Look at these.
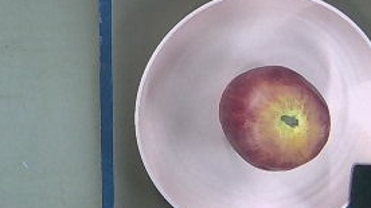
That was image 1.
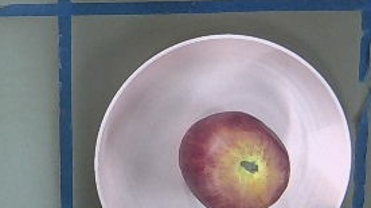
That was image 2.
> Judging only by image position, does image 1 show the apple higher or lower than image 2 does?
higher
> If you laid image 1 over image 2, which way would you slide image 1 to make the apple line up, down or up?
down
